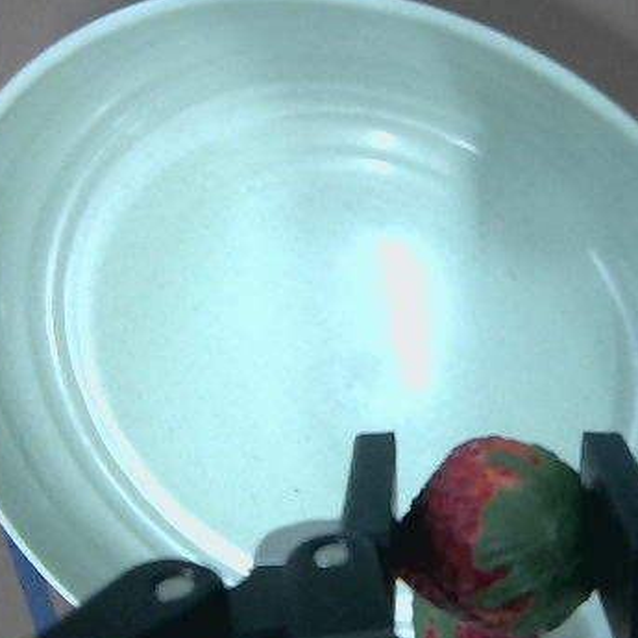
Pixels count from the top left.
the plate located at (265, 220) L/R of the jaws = left
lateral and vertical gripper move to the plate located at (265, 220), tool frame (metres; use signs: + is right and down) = -0.051, -0.042
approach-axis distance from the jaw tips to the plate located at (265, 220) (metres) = 0.049
